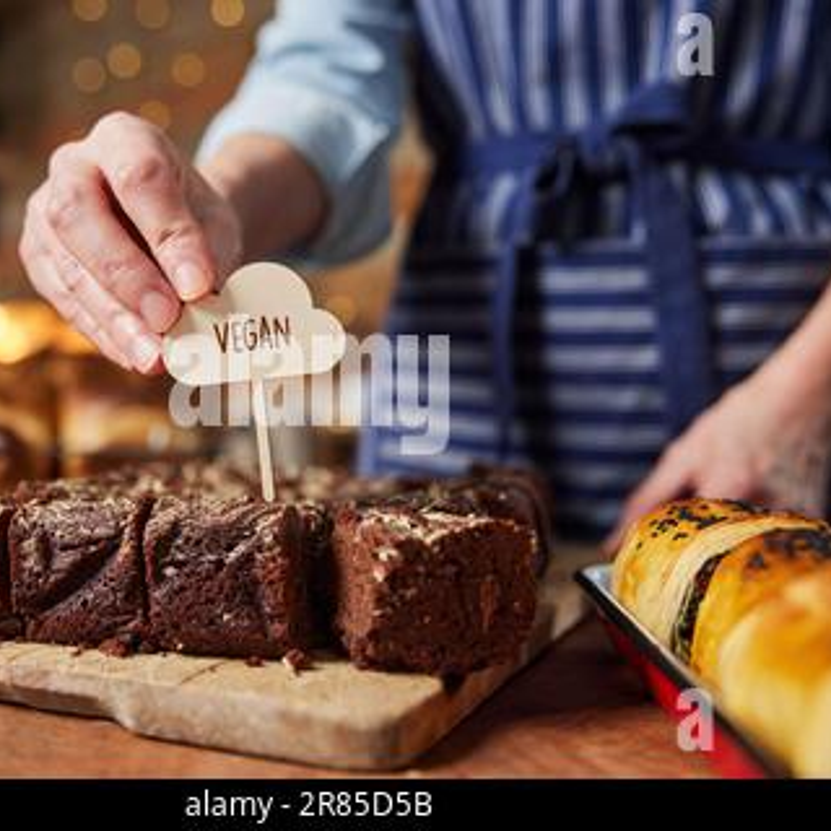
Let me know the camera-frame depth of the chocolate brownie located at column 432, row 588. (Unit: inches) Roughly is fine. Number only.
23

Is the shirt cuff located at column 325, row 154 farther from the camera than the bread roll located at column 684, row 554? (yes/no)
yes

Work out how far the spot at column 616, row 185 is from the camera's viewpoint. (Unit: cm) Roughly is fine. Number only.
86

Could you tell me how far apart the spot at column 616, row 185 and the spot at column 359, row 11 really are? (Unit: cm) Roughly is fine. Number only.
17

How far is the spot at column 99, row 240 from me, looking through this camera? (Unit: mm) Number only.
669

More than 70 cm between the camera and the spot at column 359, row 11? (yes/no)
yes

